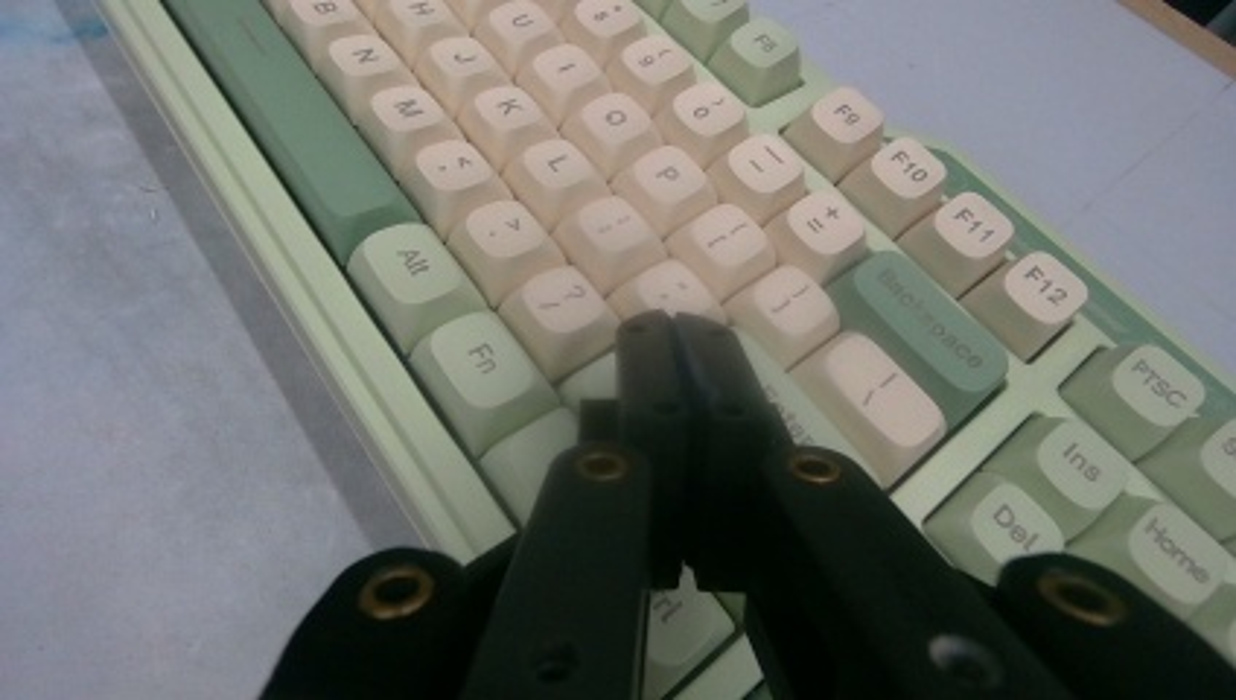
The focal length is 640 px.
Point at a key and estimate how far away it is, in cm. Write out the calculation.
Position in the image: (584, 176)
Opposite edges: (526, 201), (583, 155)
Size in pixels = sqrt((583 - 526)^2 + (201 - 155)^2) = 73 px
Physical size: about 1.6 cm
Distance from the camera = focal length * physical size / size in pixels = 640 * 1.6 / 73 = 14.0 cm
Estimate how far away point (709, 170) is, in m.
0.141
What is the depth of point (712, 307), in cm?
12.1
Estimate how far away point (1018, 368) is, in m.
0.129
